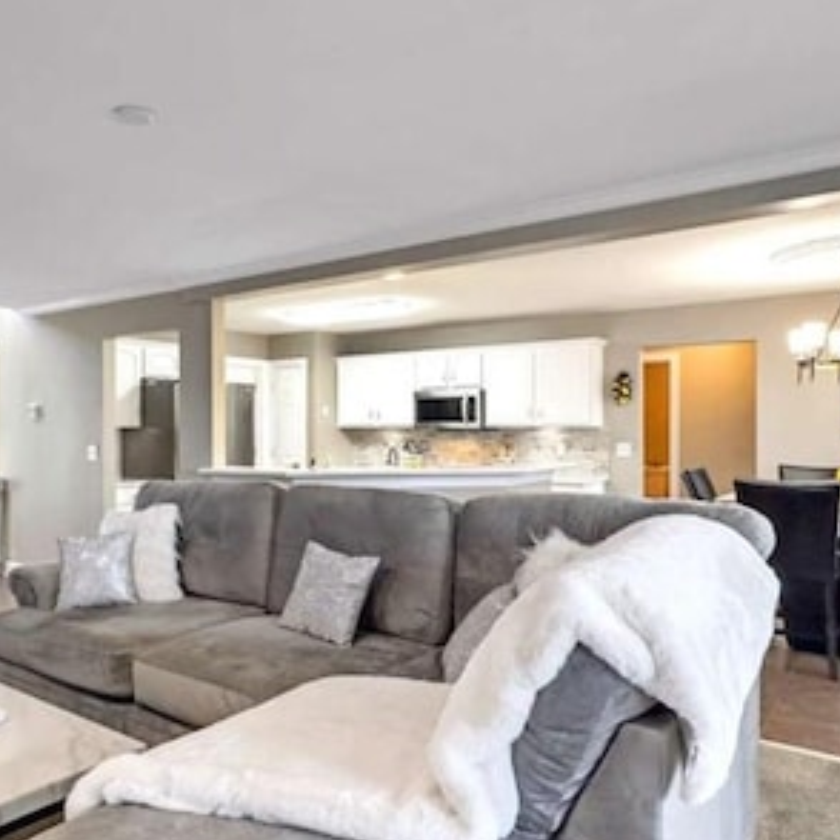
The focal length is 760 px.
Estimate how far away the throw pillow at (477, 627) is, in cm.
222.4
